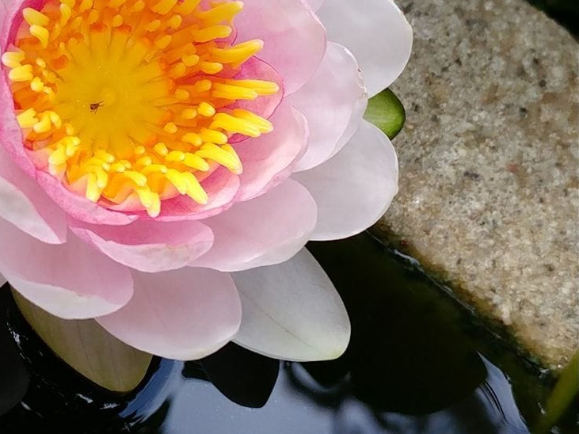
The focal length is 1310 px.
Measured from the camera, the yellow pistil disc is 250 millimetres away.
